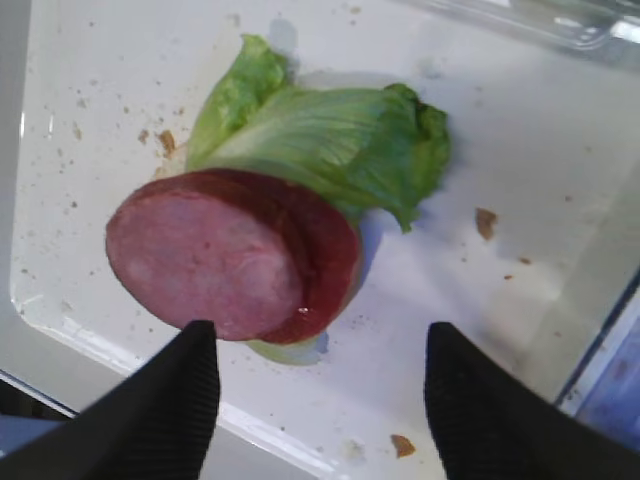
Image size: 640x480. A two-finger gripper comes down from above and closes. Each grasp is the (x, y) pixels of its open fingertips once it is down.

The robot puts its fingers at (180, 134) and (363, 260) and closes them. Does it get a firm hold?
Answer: Yes

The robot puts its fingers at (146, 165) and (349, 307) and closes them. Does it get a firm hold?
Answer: Yes

